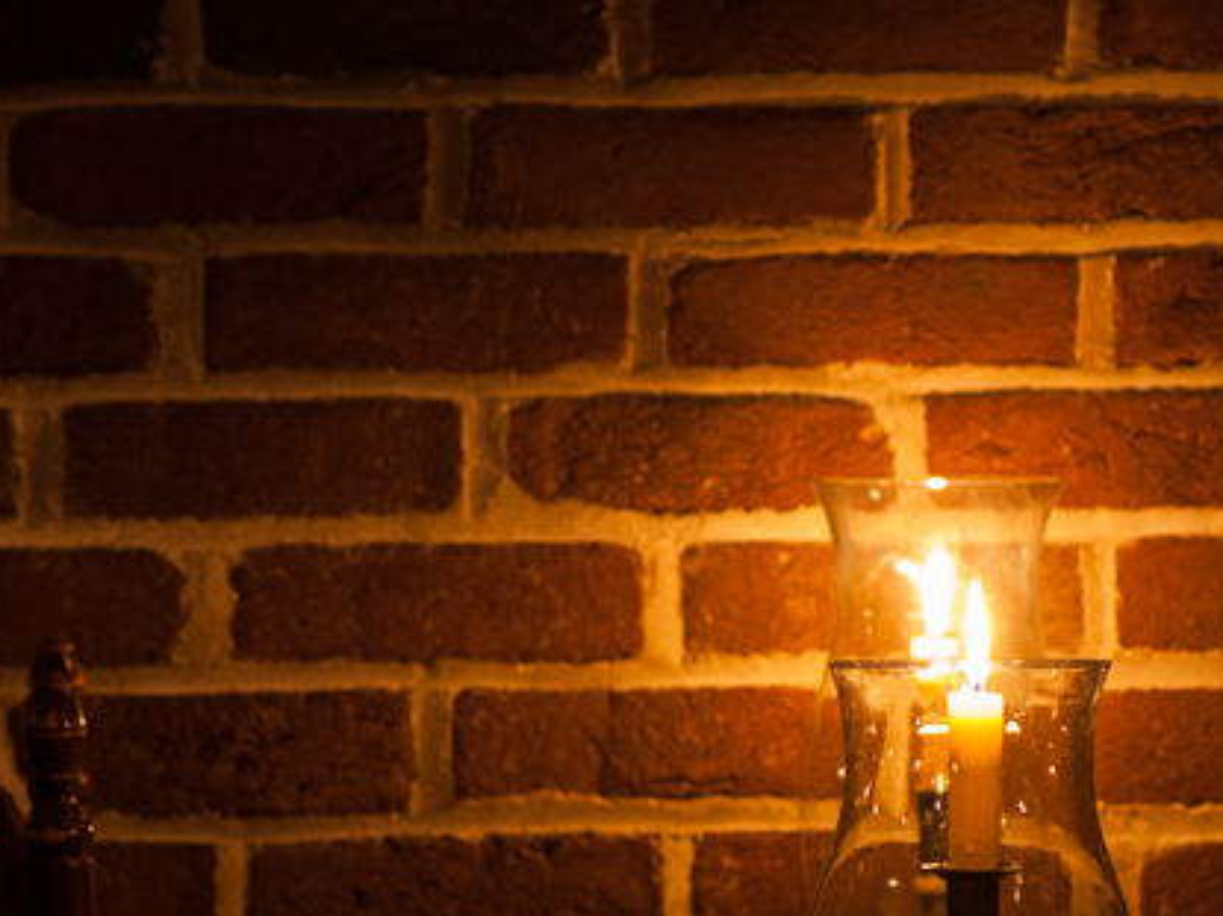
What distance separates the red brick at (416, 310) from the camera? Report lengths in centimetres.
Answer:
204.4 cm.
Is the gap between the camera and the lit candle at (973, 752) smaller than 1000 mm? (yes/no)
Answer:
No.
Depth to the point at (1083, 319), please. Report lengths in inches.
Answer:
81.3 in.
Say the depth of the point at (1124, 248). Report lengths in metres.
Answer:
2.063 m.
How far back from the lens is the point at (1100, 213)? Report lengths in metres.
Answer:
2.060 m.
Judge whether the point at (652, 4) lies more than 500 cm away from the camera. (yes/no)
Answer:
No.
